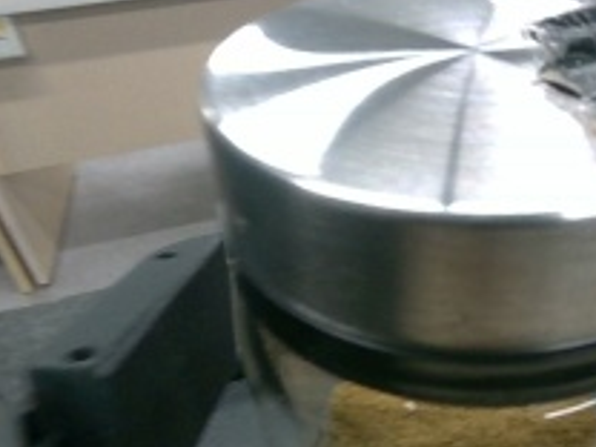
Weighing the spot at (568, 224) against the spot at (73, 179) for camera distance, the nearer is the spot at (568, 224).
The straight-line distance between the spot at (428, 287) and the steel lid @ (471, 247) is 0.6cm.
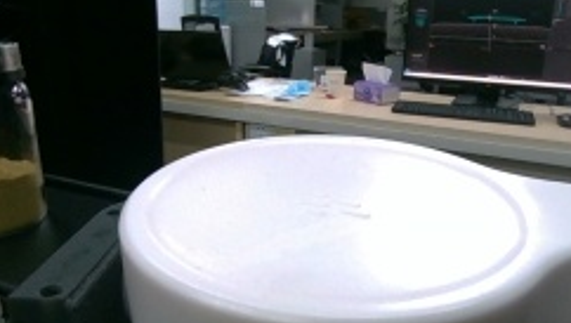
Weighing the spot at (8, 107) against the spot at (206, 130) for camera distance, the nearer is the spot at (8, 107).
The straight-line distance between the spot at (194, 222) and the spot at (473, 57) is 188.5cm.
